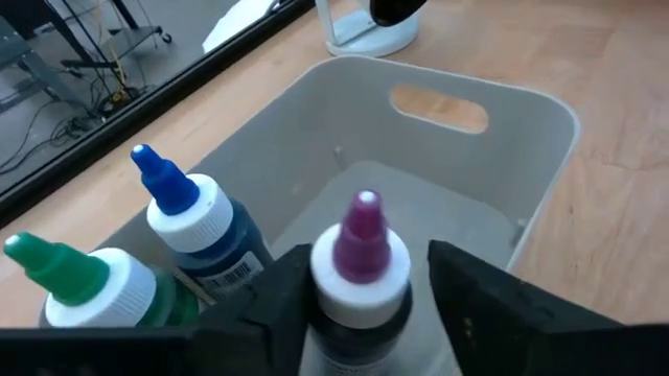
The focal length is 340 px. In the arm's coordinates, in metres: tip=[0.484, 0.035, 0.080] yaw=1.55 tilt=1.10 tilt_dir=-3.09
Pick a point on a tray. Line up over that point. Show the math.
Tray: pixel (544, 115)
Where the gripper would land: (381, 343)
Offset right in the picture ≈ 0.082 m
Offset up in the picture ≈ 0.067 m
Picture right, in the arm's axes = (cos(yaw), sin(yaw)) = (cos(1.55), sin(1.55)) = (0.021, 1.000)
Picture up, in the arm's axes = (-sin(yaw), cos(yaw)) = (-1.000, 0.021)
Move = offset right · picture right + offset up · picture up = 0.082 · (0.021, 1.000) + 0.067 · (-1.000, 0.021) = (-0.065, 0.083) m
Target = tip + move = (0.484, 0.035) + (-0.065, 0.083) = (0.419, 0.118) m
Length of the move = √((-0.065)² + 0.083²) = 0.105 m
Lined up before moving (within 0.02 m)? 0.105 ≥ 0.02, so no
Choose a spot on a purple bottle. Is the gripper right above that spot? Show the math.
Purple bottle: pixel (361, 261)
Where the gripper would land: (381, 343)
Offset right in the picture ≈ -0.002 m
Offset up in the picture ≈ -0.017 m, after correcting for the viewing angle (in raw pixels, the point is above the landing spot)
Picture right, in the arm's axes = (cos(yaw), sin(yaw)) = (cos(1.55), sin(1.55)) = (0.021, 1.000)
Picture up, in the arm's axes = (-sin(yaw), cos(yaw)) = (-1.000, 0.021)
Move = offset right · picture right + offset up · picture up = -0.002 · (0.021, 1.000) + (-0.017) · (-1.000, 0.021) = (0.017, -0.002) m
Target = tip + move = (0.484, 0.035) + (0.017, -0.002) = (0.501, 0.033) m
Length of the move = √(0.017² + (-0.002)²) = 0.017 m
Lined up (within 0.02 m)? 0.017 < 0.02, so yes
